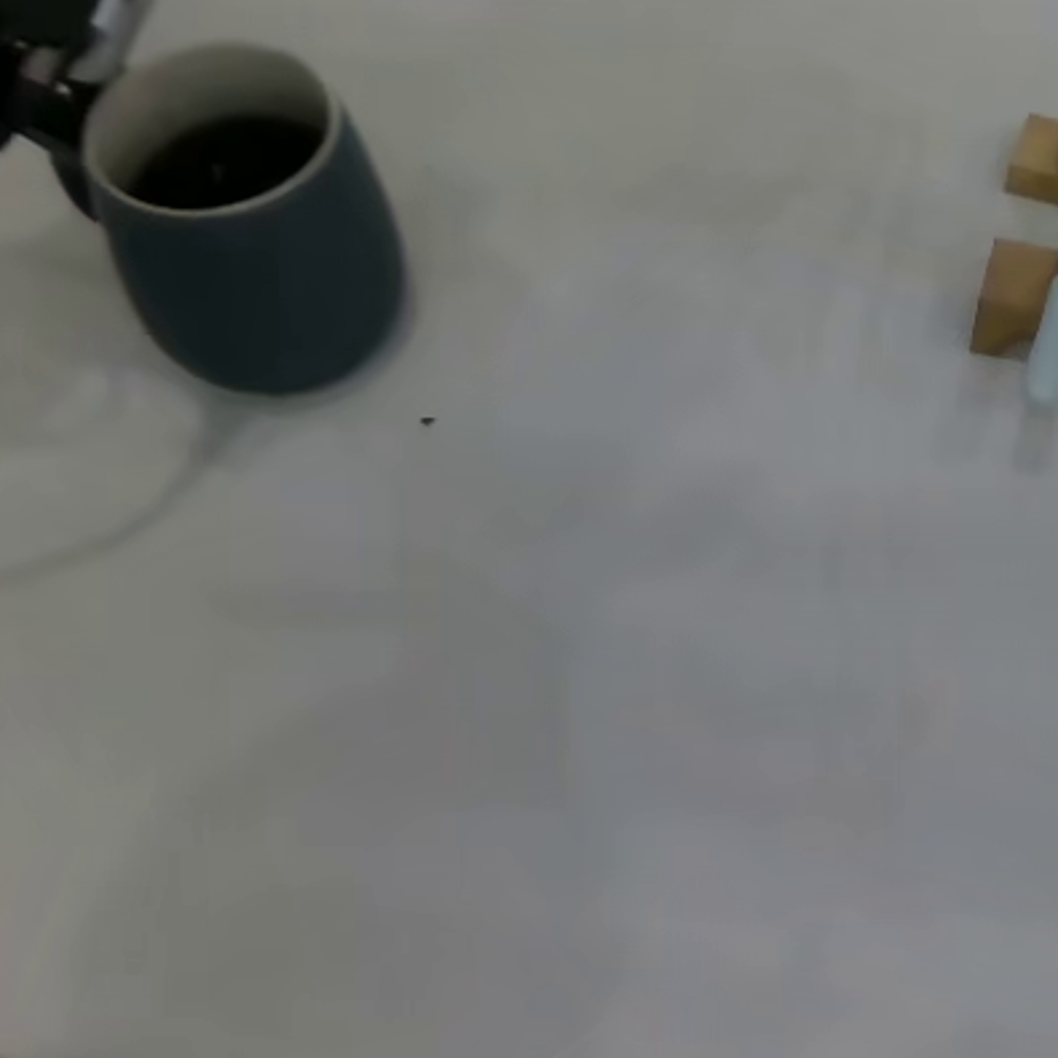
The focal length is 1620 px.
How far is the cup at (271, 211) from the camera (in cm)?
50.4
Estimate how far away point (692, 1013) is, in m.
0.468
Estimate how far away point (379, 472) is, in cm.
54.9
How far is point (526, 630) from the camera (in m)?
0.523
